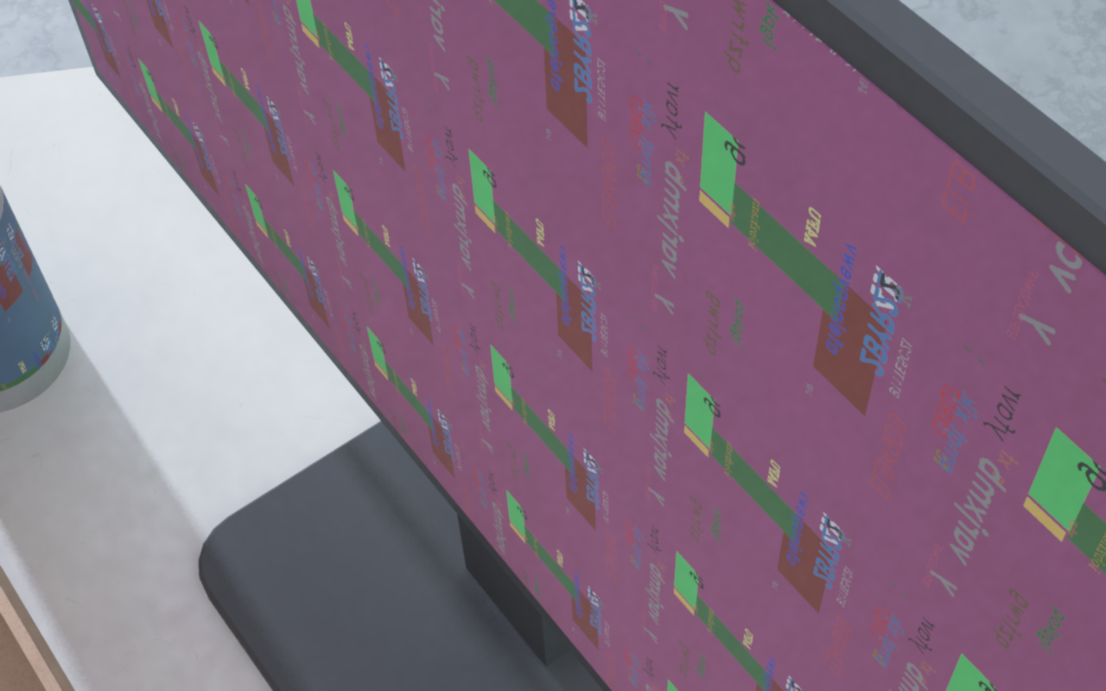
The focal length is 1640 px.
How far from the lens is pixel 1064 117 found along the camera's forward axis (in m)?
1.630

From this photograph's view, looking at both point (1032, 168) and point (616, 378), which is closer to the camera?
point (1032, 168)

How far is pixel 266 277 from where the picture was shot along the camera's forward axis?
649 millimetres

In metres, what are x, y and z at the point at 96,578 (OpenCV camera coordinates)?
(-0.191, 0.097, 0.685)

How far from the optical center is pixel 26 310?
70.3 cm

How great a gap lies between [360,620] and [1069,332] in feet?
1.547

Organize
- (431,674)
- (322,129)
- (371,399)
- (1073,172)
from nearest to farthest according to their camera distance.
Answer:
(1073,172)
(322,129)
(371,399)
(431,674)

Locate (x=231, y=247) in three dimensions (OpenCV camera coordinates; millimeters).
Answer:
(-154, -47, 784)

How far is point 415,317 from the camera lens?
0.498 metres

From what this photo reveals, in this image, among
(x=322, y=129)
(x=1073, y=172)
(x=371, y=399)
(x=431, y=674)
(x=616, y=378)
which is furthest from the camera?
(x=431, y=674)

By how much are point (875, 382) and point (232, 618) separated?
43.7 centimetres

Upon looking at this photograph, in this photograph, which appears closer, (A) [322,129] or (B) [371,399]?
(A) [322,129]

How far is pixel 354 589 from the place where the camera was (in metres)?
0.667

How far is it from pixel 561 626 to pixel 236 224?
0.691 feet

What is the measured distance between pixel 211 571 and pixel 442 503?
99 mm

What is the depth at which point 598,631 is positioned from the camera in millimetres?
514

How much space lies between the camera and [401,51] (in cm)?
38.6

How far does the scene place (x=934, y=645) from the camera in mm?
316

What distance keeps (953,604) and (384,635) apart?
389mm

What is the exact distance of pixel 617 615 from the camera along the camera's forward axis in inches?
19.15

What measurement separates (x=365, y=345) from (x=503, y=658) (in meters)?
0.153

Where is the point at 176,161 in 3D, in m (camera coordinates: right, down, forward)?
(-0.154, -0.076, 0.672)

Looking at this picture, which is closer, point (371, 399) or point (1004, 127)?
point (1004, 127)
